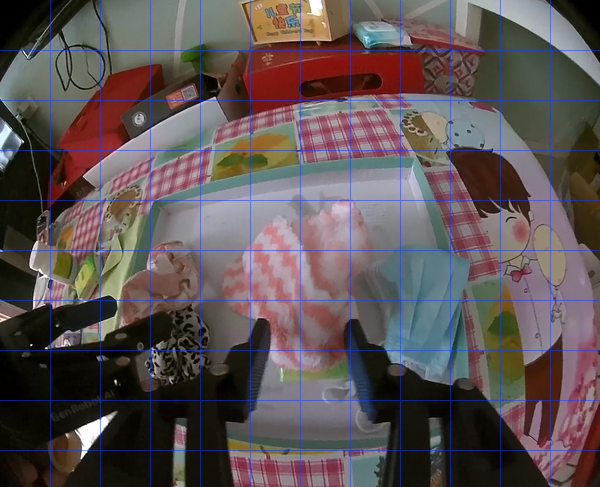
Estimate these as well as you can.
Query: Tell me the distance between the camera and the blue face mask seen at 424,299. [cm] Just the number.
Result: 13.0
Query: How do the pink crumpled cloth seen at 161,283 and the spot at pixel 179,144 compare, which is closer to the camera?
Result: pink crumpled cloth seen at 161,283
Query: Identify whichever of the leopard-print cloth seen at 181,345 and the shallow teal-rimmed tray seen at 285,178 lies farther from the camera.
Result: shallow teal-rimmed tray
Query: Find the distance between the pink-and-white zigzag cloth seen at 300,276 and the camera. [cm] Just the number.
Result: 12.5
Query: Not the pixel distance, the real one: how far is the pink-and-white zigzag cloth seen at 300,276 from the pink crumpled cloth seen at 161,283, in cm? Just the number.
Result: 12.1
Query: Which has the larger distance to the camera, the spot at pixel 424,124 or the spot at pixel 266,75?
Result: spot at pixel 266,75
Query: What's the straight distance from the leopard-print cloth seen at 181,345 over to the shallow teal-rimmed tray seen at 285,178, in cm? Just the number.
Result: 17.5
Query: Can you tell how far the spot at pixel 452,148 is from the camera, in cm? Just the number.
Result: 22.7
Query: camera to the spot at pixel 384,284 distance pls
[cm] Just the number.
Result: 15.5
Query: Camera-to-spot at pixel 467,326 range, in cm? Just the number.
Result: 14.8
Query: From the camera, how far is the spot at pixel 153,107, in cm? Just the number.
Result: 31.7
